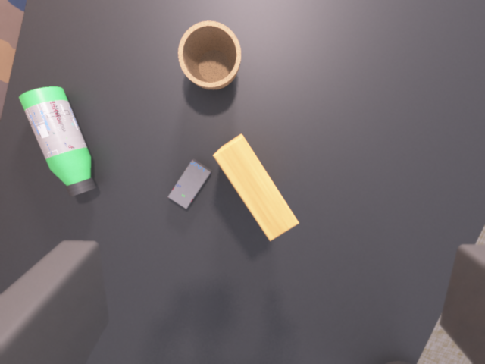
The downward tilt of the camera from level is 81 deg.
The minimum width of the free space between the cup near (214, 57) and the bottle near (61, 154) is 0.141 metres.
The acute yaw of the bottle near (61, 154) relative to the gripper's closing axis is 71 deg.
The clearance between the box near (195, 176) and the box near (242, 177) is 0.028 metres.
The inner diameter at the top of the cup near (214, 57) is 0.053 metres.
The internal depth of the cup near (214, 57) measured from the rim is 0.058 metres.
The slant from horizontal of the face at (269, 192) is 0 deg.
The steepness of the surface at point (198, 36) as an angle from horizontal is 87 deg.
